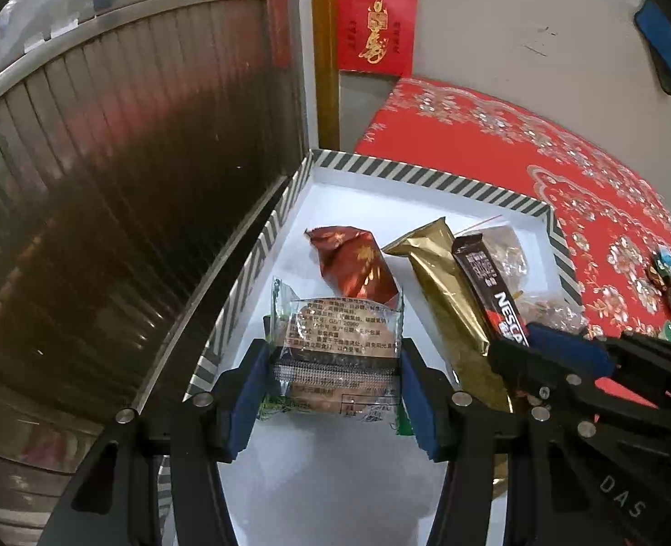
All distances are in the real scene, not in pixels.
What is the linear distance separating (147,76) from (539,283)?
1.425 ft

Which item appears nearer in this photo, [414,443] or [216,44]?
[414,443]

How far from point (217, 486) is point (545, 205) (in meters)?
0.282

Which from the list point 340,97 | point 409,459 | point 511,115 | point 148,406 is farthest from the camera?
point 340,97

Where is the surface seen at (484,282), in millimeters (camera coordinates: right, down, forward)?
(79, 5, 135)

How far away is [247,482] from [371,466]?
66 mm

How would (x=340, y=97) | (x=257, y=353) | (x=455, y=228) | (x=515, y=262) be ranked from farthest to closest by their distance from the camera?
1. (x=340, y=97)
2. (x=455, y=228)
3. (x=515, y=262)
4. (x=257, y=353)

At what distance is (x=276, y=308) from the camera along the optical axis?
11.5 cm

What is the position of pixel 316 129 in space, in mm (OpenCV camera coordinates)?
(-46, -352, 629)

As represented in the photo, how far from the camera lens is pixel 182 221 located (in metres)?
0.346

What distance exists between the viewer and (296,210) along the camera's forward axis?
0.217 metres

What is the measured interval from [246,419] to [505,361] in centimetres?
10.8

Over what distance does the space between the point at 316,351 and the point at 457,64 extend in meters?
0.672

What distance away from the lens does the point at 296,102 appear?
0.550 meters

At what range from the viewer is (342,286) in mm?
157

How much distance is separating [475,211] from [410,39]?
0.497 m

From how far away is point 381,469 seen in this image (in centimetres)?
11.9

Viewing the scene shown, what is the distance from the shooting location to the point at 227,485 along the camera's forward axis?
0.109 metres

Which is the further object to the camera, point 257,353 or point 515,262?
point 515,262

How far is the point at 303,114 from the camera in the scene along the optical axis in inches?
23.16

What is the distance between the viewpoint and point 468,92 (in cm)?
47.0

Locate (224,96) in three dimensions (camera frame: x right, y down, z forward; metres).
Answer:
(-0.163, -0.261, 0.333)

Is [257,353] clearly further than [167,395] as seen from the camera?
No
